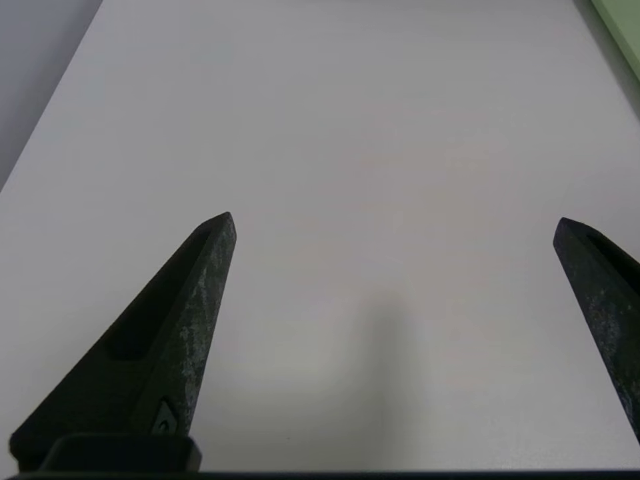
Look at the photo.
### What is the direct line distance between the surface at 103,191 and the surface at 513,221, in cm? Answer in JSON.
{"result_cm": 24.9}

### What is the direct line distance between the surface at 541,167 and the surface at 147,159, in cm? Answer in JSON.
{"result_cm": 25.0}

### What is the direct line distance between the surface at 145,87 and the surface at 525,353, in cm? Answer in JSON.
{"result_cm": 31.6}

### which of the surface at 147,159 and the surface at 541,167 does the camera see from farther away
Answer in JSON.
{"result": "surface at 147,159"}

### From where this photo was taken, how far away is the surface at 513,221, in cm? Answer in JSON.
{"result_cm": 23.2}

